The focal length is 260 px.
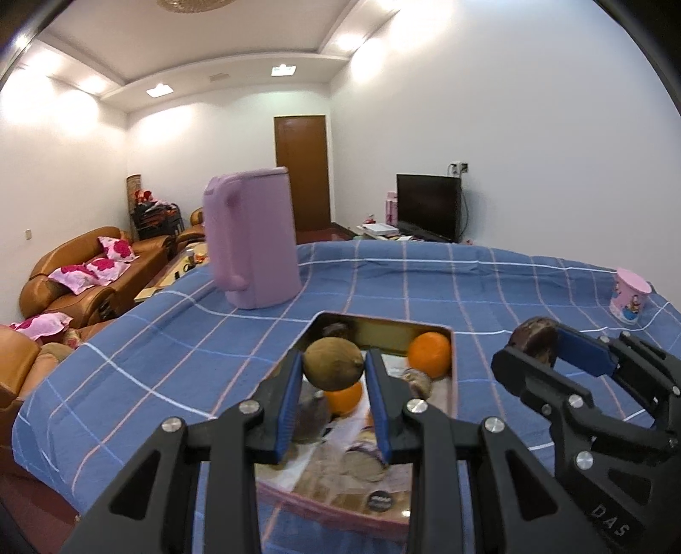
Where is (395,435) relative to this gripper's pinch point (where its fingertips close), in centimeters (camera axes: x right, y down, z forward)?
(1.9, 1.0, -6.0)

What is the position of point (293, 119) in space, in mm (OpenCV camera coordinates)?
(-668, -2868, 3615)

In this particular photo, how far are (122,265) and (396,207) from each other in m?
2.671

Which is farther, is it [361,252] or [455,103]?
[455,103]

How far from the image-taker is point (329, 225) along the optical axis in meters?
4.524

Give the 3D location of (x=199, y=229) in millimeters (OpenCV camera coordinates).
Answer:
(-1808, -840, 3132)

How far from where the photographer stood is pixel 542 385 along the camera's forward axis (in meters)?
0.076

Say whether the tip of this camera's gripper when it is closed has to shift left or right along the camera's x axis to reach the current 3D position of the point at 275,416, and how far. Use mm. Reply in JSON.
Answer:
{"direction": "left", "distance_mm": 18}

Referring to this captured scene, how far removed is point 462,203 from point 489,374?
1694mm

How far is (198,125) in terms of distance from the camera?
3160mm

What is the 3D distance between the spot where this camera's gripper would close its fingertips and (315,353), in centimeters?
1.8

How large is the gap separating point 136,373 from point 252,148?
4.279 meters

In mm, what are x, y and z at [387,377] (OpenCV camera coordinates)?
(22, 34, 97)

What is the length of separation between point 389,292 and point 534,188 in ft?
4.114

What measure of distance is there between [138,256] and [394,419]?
3.262 metres

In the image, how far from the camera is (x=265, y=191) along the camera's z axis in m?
0.353

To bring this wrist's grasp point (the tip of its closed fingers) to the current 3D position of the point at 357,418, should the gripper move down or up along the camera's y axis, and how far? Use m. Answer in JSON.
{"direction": "down", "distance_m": 0.076}

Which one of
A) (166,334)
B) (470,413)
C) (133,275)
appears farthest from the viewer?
(133,275)

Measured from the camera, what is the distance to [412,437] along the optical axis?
0.226 feet

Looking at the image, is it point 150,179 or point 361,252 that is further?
point 150,179

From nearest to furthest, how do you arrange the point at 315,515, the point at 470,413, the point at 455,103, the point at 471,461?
the point at 471,461 → the point at 315,515 → the point at 470,413 → the point at 455,103

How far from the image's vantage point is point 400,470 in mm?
156

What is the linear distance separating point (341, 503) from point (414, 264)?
0.398m

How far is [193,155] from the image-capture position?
3.328 metres

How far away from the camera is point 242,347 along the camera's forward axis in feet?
1.005

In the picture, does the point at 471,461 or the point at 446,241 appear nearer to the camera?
the point at 471,461

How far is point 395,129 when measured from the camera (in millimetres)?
2139
